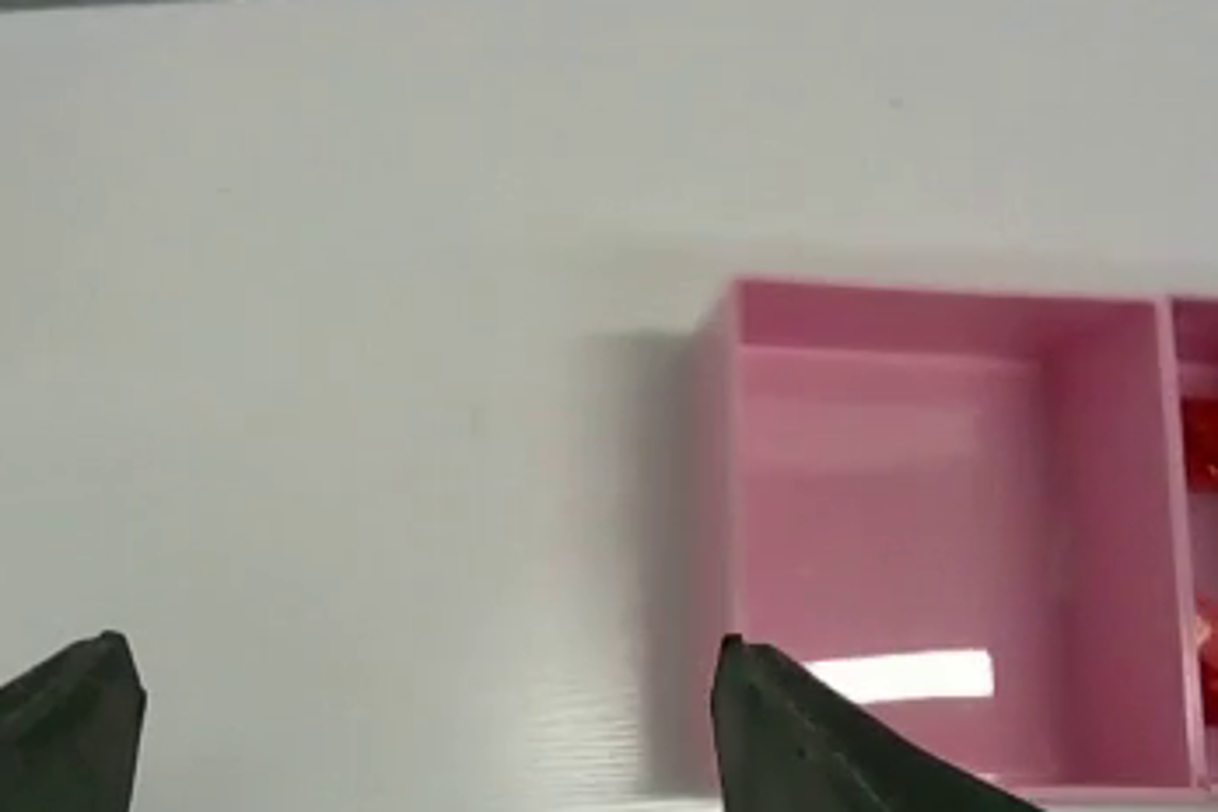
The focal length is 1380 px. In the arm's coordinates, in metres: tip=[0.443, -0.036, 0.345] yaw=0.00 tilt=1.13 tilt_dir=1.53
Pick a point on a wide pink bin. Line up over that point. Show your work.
Wide pink bin: pixel (890, 530)
Where the gripper would land: (374, 799)
Error right in the picture ≈ 0.189 m
Error up in the picture ≈ 0.096 m
Picture right, in the arm's axes = (cos(yaw), sin(yaw)) = (cos(0.00), sin(0.00)) = (1.000, 0.000)
Picture up, in the arm's axes = (-sin(yaw), cos(yaw)) = (0.000, 1.000)
Move = error right × picture right + error up × picture up = 0.189 × (1.000, 0.000) + 0.096 × (0.000, 1.000) = (0.189, 0.096) m
Target = tip + move = (0.443, -0.036) + (0.189, 0.096) = (0.632, 0.060) m
Length of the move = √(0.189² + 0.096²) = 0.212 m
Already lined up (within 0.02 m)? 0.212 ≥ 0.02, so no
